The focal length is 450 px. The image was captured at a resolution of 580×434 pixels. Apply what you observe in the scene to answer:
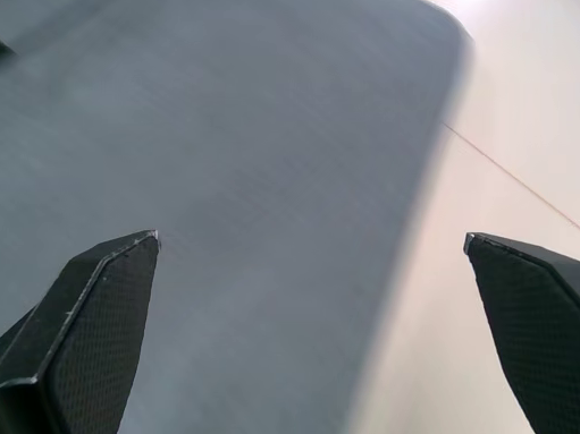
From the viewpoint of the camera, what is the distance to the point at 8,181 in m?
0.177

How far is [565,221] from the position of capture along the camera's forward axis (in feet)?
0.904

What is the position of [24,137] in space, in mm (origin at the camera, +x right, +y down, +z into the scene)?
(-116, -34, 188)

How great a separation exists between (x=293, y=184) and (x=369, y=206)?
1.63 inches

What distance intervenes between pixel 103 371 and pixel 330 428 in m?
0.121

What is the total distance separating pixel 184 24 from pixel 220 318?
16.4 centimetres

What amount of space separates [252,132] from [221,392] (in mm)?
123

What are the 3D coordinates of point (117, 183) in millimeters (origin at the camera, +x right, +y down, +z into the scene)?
(-75, -14, 189)

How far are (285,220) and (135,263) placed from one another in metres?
0.128

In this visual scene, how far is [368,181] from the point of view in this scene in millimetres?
238

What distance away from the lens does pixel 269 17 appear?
0.265m

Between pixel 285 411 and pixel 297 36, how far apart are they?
20.6 cm

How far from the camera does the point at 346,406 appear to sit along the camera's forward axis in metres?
0.174

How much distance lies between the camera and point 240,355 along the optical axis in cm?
17.3

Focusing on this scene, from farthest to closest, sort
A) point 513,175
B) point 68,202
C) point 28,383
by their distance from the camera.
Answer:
point 513,175 → point 68,202 → point 28,383

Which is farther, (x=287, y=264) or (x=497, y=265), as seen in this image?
(x=287, y=264)

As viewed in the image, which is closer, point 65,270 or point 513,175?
point 65,270

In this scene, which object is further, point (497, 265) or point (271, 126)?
point (271, 126)

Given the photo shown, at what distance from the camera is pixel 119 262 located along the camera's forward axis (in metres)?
0.079

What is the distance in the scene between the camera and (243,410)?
0.163 meters

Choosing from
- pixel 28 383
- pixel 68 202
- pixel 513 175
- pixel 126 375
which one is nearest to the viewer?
pixel 28 383

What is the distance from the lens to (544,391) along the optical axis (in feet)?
0.248

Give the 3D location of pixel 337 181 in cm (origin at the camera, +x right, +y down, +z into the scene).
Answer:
(2.4, -1.8, 23.2)
